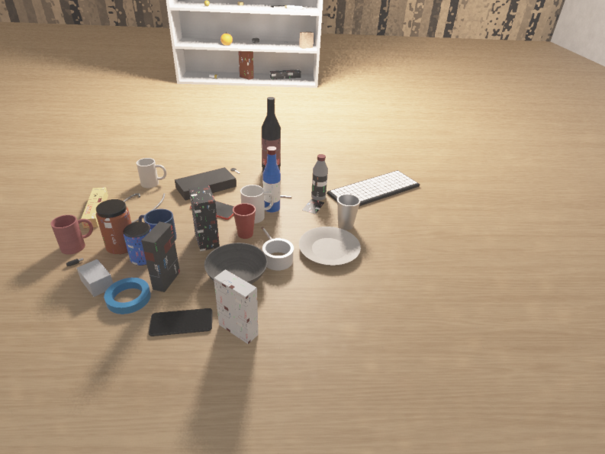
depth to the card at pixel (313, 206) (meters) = 1.53
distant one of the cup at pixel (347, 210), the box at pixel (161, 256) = cup
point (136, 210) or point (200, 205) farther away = point (136, 210)
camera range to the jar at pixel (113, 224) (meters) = 1.21
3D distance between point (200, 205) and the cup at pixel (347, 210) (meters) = 0.46
